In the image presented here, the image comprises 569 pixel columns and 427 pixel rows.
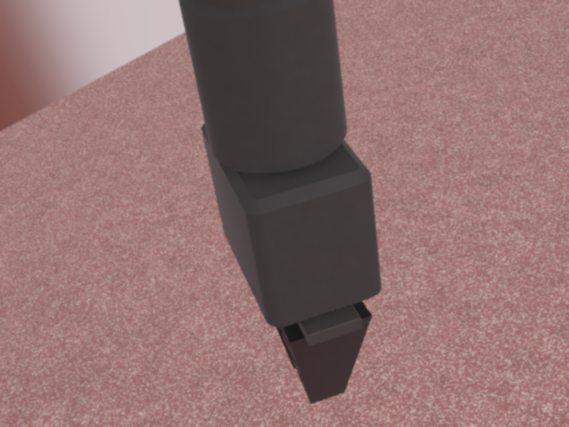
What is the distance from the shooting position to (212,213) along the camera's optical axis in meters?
2.78

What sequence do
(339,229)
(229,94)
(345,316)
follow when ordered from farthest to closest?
1. (345,316)
2. (339,229)
3. (229,94)

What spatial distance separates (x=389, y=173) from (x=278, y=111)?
7.901ft

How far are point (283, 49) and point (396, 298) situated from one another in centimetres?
189.3

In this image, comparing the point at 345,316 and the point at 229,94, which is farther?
the point at 345,316

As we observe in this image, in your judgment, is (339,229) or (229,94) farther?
(339,229)

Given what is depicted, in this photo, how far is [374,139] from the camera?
2913 millimetres

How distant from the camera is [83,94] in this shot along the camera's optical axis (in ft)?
13.62

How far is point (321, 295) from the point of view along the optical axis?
34.0 centimetres

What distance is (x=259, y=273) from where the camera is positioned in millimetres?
329

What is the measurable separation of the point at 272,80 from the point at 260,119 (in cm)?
1.6

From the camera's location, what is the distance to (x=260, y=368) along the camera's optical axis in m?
2.06

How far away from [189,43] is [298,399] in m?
1.69

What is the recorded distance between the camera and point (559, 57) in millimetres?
3056

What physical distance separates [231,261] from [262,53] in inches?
87.57

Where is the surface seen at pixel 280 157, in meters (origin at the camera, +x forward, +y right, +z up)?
(0.315, -0.001, 0.020)

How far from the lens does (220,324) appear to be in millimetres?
2259

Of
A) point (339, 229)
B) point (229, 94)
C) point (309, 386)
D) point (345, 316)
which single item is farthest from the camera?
point (309, 386)

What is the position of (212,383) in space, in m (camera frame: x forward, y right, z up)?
(2.063, -0.167, -0.396)

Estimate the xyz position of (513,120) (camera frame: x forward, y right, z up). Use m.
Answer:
(2.757, 0.712, 0.289)

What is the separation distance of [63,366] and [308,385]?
2016mm

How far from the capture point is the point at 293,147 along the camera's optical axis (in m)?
0.31
